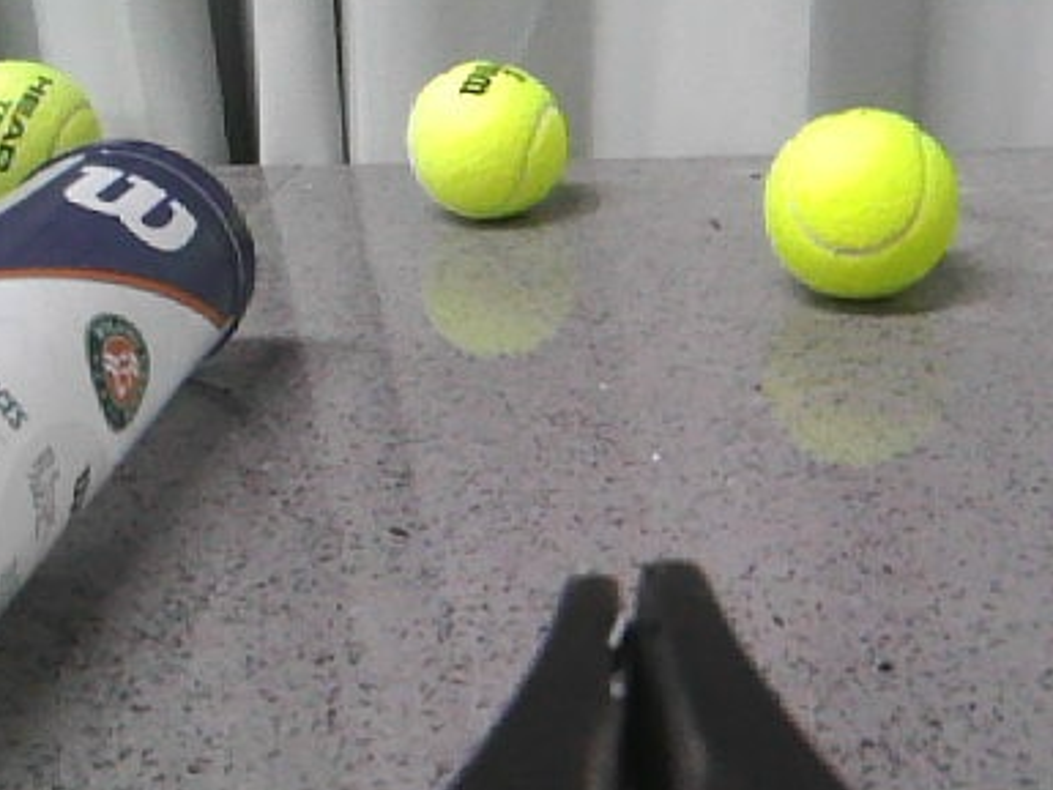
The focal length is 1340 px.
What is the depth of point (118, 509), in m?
0.36
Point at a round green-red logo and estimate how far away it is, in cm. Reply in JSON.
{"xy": [121, 362], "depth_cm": 33.7}
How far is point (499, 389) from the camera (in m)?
0.41
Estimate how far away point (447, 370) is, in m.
0.43
